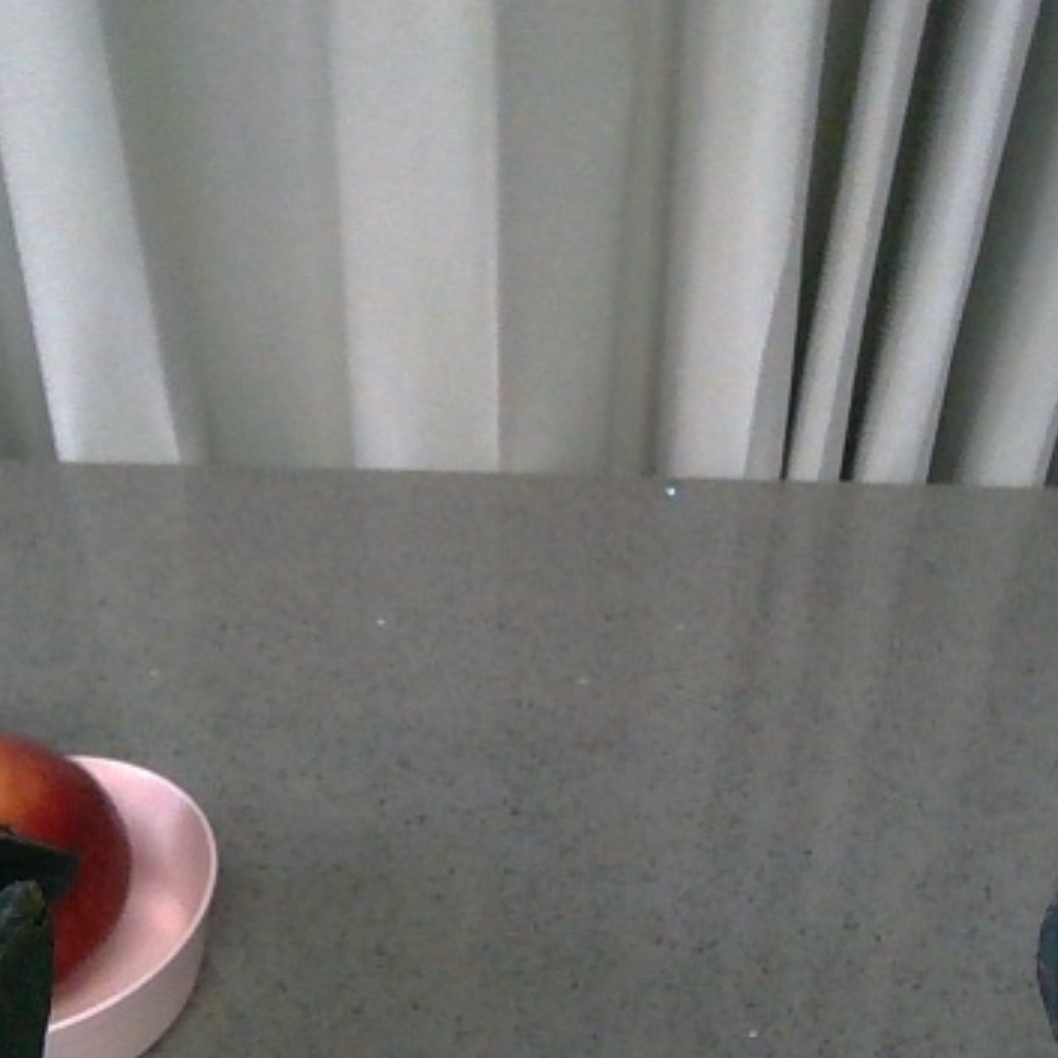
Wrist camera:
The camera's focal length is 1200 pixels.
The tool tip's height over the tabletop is 0.23 metres.
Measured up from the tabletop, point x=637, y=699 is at 0.00 metres.
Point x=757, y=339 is 0.09 metres above the tabletop.
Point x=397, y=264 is 0.12 metres above the tabletop.
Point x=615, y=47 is 0.23 metres above the tabletop.
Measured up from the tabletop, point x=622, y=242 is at 0.14 metres.
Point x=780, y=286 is 0.12 metres above the tabletop.
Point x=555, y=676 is 0.00 metres above the tabletop.
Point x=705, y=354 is 0.08 metres above the tabletop.
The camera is 0.30 metres above the tabletop.
